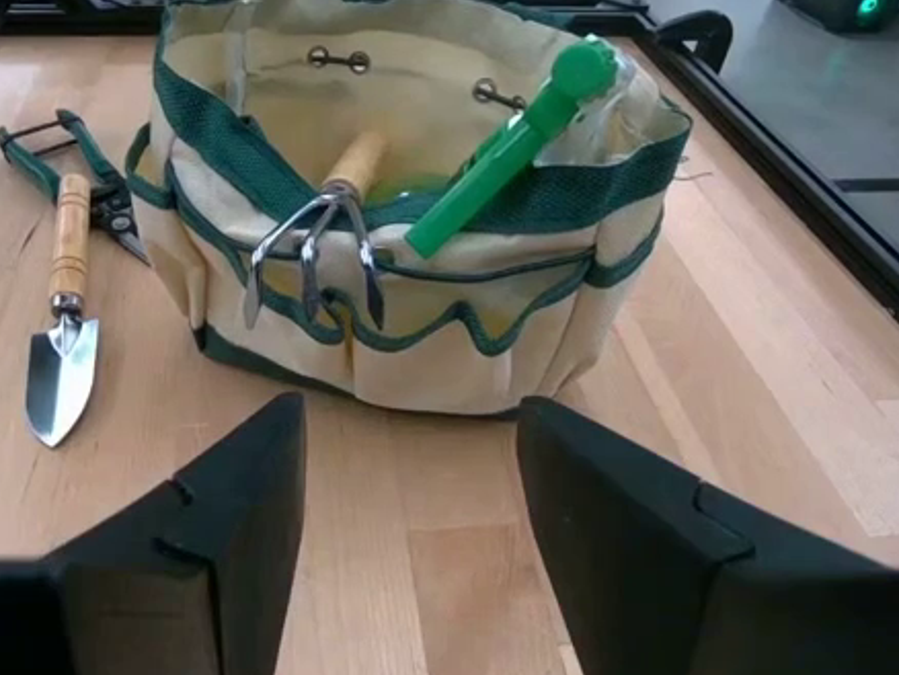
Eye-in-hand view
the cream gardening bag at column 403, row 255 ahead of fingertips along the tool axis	0.112 m.
